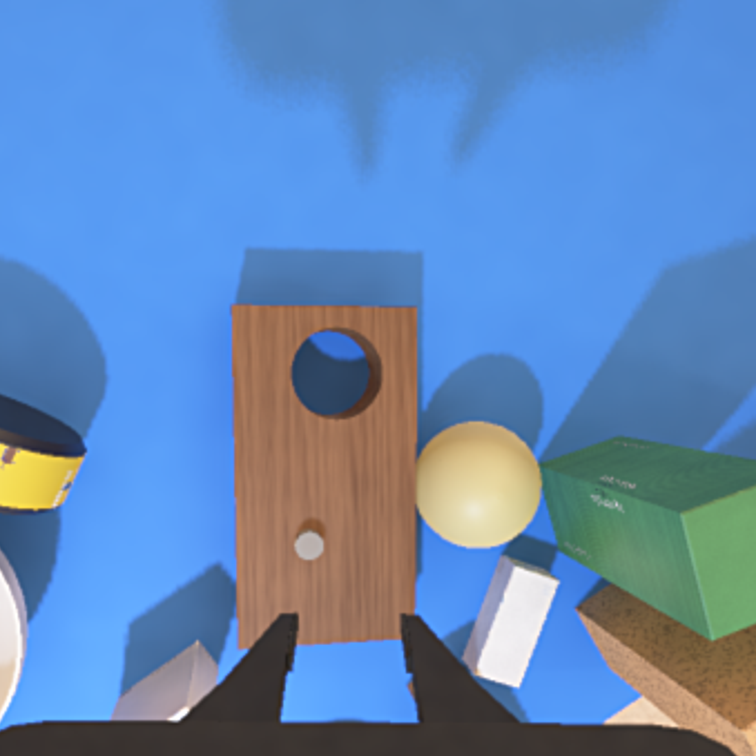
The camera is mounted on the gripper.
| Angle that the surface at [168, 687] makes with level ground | 90° |
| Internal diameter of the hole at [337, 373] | 46 mm |
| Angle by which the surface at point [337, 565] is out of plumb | 90° |
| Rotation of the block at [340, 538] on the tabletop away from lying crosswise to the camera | 90° |
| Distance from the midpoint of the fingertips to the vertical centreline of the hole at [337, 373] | 70 mm |
